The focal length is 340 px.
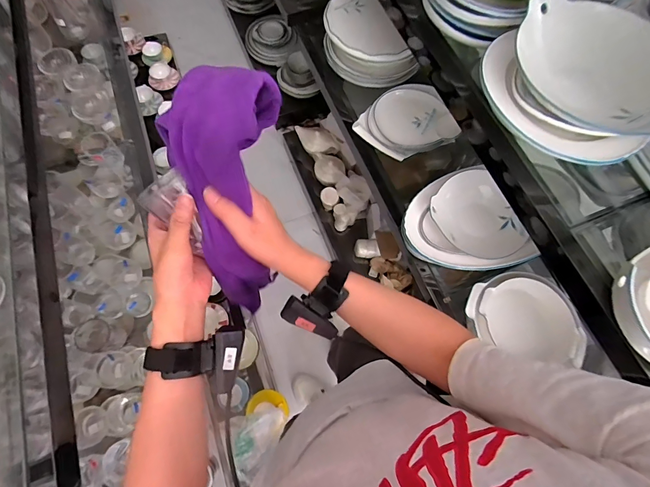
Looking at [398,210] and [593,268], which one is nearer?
[593,268]

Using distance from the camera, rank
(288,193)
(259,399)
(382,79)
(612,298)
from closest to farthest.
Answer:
(612,298) < (382,79) < (259,399) < (288,193)

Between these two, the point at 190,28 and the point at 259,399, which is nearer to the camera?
the point at 259,399

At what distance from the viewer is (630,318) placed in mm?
488

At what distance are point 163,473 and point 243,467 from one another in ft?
2.639

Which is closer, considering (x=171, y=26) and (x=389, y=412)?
(x=389, y=412)

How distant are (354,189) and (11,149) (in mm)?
1030

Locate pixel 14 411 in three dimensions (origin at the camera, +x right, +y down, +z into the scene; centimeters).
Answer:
(-42.2, 22.9, 46.3)

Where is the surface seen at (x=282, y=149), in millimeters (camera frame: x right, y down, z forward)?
(-205, -449, 1624)

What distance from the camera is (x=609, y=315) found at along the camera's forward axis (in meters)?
0.521

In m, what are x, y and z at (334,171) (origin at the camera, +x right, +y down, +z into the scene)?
(0.038, -0.299, 1.402)

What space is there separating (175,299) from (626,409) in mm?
373

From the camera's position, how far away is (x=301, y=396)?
129.0 cm

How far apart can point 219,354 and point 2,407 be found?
0.342 metres

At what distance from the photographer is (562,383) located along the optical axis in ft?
0.897

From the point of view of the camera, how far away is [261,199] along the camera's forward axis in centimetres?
37.0

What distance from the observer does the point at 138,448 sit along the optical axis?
0.319m

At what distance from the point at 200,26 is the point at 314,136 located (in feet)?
4.912

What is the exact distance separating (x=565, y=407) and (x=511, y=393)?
0.043m

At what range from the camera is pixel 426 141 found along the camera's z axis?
0.973m

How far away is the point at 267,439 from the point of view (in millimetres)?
1043

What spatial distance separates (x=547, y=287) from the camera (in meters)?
0.822

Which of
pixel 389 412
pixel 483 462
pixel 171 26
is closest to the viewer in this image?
pixel 483 462
